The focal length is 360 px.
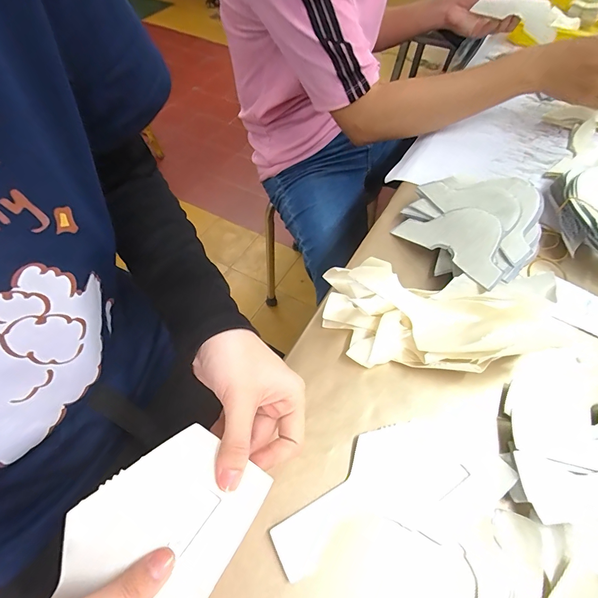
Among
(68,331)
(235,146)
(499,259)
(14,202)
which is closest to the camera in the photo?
(14,202)

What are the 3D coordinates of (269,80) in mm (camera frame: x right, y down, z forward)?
(-51, -374, 619)

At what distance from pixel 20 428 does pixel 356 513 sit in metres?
0.26

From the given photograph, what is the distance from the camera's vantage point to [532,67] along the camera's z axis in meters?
0.43

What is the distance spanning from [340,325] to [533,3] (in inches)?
21.02

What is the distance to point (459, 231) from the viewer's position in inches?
15.08

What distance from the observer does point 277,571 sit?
0.844ft

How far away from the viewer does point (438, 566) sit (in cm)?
25.6

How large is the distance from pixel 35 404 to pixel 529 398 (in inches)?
15.56

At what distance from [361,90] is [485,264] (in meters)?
0.30

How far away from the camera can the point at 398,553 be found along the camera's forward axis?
26.0 centimetres

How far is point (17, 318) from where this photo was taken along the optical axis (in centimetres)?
22.7

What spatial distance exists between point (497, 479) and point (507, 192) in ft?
0.92

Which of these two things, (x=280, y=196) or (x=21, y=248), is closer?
(x=21, y=248)

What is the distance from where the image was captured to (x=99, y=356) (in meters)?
0.28

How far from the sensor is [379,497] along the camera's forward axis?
281 mm

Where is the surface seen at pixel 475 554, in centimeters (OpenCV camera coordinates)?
(12.7, 18.3, 25.8)

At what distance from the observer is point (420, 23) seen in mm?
680

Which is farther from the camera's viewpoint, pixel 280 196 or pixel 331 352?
pixel 280 196

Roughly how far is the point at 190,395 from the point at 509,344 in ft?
1.00

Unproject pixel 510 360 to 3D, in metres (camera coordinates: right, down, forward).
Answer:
(0.197, 0.057, 0.337)

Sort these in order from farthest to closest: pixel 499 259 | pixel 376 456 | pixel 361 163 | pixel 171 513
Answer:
pixel 361 163
pixel 499 259
pixel 376 456
pixel 171 513

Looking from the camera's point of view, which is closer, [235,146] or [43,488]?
[43,488]
